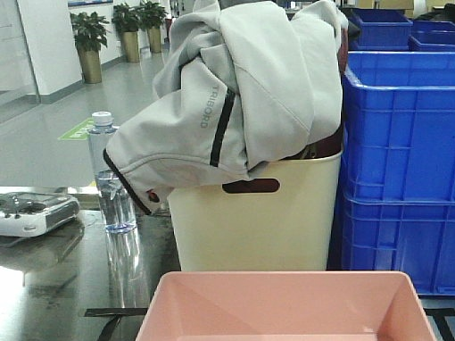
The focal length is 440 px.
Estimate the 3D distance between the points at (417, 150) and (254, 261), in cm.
27.8
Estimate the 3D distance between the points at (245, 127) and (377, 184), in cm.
22.9
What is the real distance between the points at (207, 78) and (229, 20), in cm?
8.2
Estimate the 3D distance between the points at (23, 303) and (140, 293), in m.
0.174
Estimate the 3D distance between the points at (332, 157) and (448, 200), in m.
0.175
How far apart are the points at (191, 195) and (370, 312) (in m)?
0.290
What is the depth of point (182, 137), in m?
0.464
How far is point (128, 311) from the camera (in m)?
0.667
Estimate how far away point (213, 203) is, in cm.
60.1
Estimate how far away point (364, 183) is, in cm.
61.2
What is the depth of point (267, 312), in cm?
59.8
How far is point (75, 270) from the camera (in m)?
0.765
